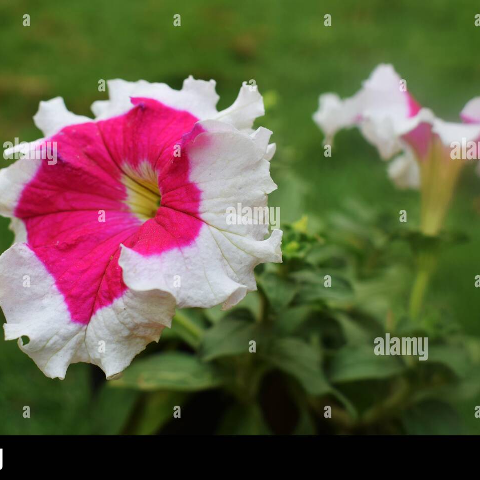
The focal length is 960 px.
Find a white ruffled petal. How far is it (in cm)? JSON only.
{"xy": [221, 226], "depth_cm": 22.3}
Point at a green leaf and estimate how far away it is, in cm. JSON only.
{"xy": [170, 373], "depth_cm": 28.0}
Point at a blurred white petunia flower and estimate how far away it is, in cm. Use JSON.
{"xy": [438, 144], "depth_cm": 28.4}
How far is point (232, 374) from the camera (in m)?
0.28
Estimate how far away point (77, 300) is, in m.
0.23
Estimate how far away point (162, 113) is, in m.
0.24
